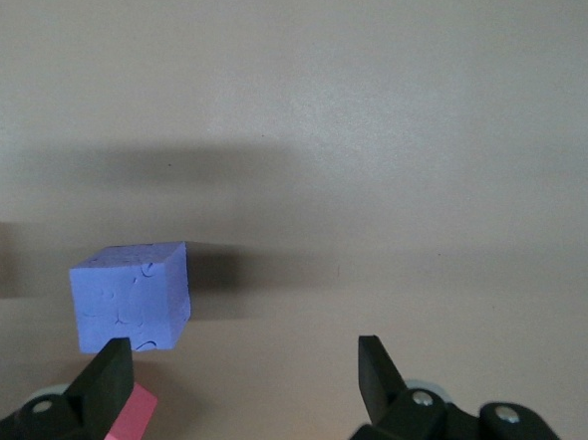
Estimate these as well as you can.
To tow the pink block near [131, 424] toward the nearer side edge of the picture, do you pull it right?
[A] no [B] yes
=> [A]
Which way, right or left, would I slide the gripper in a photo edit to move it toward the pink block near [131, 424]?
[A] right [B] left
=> [B]
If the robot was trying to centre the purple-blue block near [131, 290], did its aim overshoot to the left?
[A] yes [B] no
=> [B]
